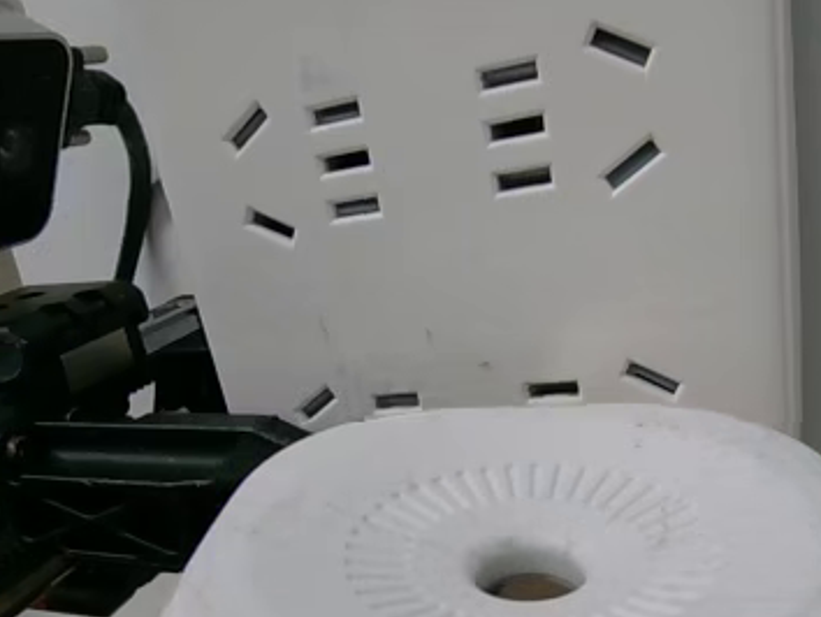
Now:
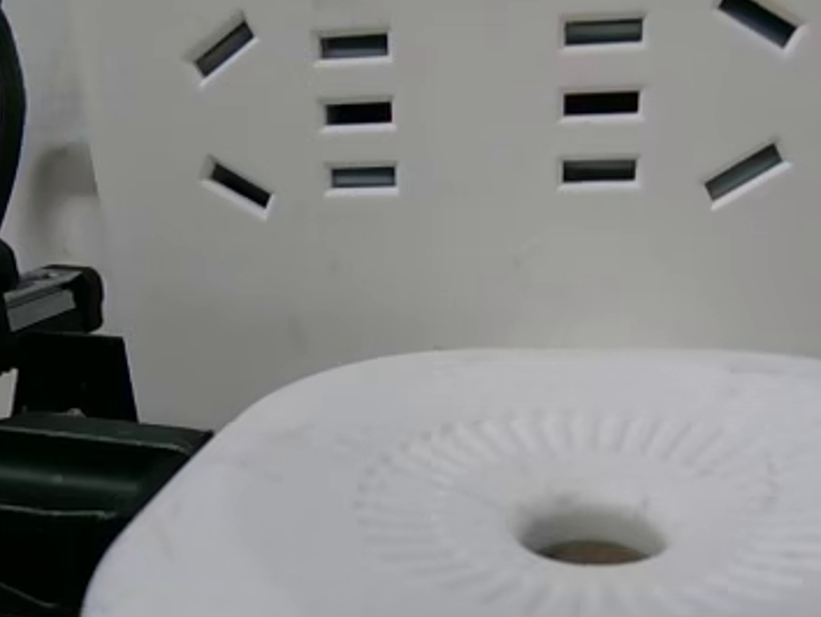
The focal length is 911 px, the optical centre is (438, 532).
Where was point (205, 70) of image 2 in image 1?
[238, 145]
